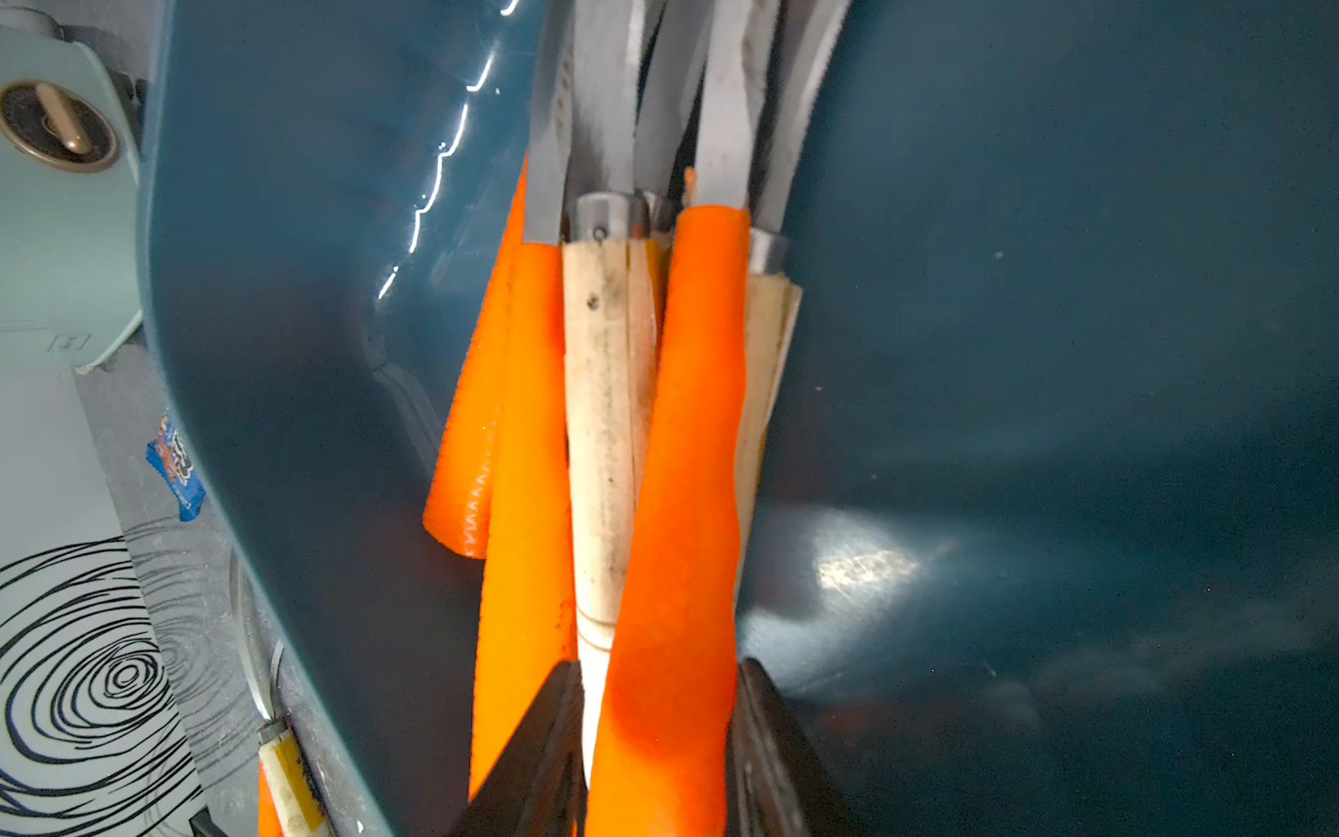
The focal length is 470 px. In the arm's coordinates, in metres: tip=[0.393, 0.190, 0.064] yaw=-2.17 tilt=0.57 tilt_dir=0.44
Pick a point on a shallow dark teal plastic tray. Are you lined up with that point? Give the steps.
Shallow dark teal plastic tray: pixel (1039, 617)
Where the gripper would land: (660, 685)
Error right in the image ≈ 0.067 m
Error up in the image ≈ 0.010 m
Image right, in the arm's axes = (cos(yaw), sin(yaw)) = (cos(-2.17), sin(-2.17)) = (-0.564, -0.826)
Image up, in the arm's axes = (-sin(yaw), cos(yaw)) = (0.826, -0.564)
Move = error right × image right + error up × image up = 0.067 × (-0.564, -0.826) + 0.010 × (0.826, -0.564) = (-0.030, -0.061) m
New position = tip + move = (0.393, 0.190) + (-0.030, -0.061) = (0.363, 0.129) m
Length of the move = √((-0.030)² + (-0.061)²) = 0.068 m
Lined up (within 0.02 m)? 0.068 ≥ 0.02, so no
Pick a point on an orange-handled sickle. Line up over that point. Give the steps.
Orange-handled sickle: pixel (657, 782)
Where the gripper would land: (660, 685)
Error right in the image ≈ 0.007 m
Error up in the image ≈ -0.006 m
Image right, in the arm's axes = (cos(yaw), sin(yaw)) = (cos(-2.17), sin(-2.17)) = (-0.564, -0.826)
Image up, in the arm's axes = (-sin(yaw), cos(yaw)) = (0.826, -0.564)
Move = error right × image right + error up × image up = 0.007 × (-0.564, -0.826) + (-0.006) × (0.826, -0.564) = (-0.009, -0.002) m
New position = tip + move = (0.393, 0.190) + (-0.009, -0.002) = (0.384, 0.188) m
Length of the move = √((-0.009)² + (-0.002)²) = 0.009 m
Lined up before moving (within 0.02 m)? 0.009 < 0.02, so yes
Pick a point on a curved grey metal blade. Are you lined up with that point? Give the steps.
Curved grey metal blade: pixel (736, 97)
Where the gripper would land: (660, 685)
Error right in the image ≈ 0.005 m
Error up in the image ≈ 0.106 m
Image right, in the arm's axes = (cos(yaw), sin(yaw)) = (cos(-2.17), sin(-2.17)) = (-0.564, -0.826)
Image up, in the arm's axes = (-sin(yaw), cos(yaw)) = (0.826, -0.564)
Move = error right × image right + error up × image up = 0.005 × (-0.564, -0.826) + 0.106 × (0.826, -0.564) = (0.085, -0.064) m
New position = tip + move = (0.393, 0.190) + (0.085, -0.064) = (0.478, 0.126) m
Length of the move = √(0.085² + (-0.064)²) = 0.106 m
Lined up (within 0.02 m)? 0.106 ≥ 0.02, so no
